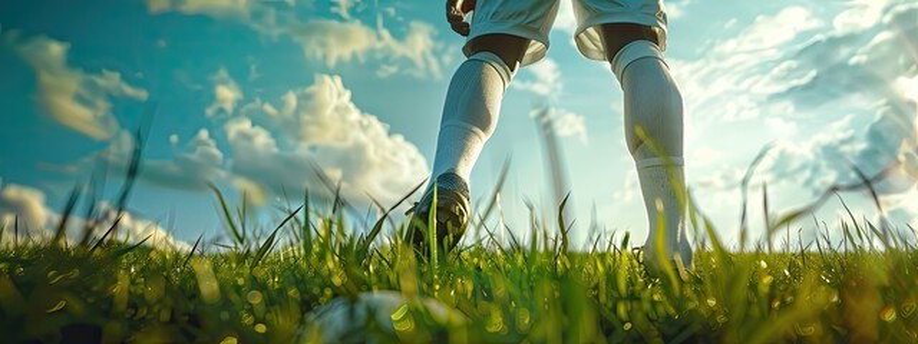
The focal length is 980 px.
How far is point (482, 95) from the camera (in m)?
2.067
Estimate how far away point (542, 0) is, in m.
2.135
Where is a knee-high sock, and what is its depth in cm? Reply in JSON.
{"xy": [661, 131], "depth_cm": 188.9}
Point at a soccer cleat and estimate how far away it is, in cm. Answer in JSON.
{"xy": [443, 214], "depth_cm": 181.5}
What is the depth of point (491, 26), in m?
2.140
